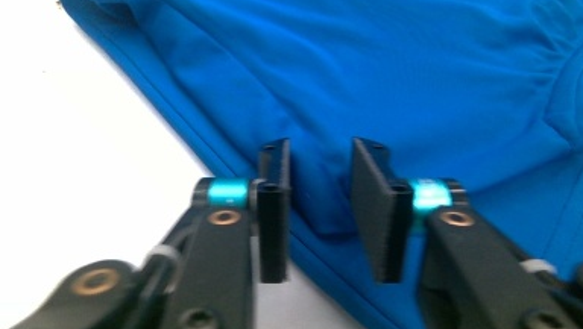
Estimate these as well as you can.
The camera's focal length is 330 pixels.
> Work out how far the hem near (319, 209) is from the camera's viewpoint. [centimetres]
10.1 cm
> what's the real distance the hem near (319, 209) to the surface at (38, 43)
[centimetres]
14.2 cm
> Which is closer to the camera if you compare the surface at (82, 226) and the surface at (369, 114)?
the surface at (82, 226)
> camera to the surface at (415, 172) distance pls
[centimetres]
12.0 cm
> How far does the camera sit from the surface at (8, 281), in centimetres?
9.6 cm
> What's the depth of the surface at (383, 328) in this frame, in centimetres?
8.9 cm
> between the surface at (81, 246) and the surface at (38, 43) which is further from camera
the surface at (38, 43)
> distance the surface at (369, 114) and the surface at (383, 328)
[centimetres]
7.6 cm
